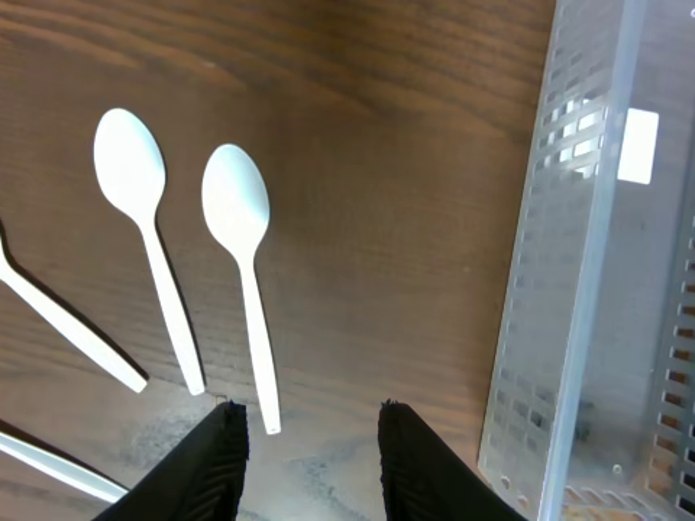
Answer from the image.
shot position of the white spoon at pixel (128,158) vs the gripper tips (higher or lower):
higher
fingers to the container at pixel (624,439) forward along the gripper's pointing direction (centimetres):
14.5
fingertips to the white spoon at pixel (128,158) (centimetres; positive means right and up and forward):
[-10.2, 0.7, 19.6]
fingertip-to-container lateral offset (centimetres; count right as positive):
20.1
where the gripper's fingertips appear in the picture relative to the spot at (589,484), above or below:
above
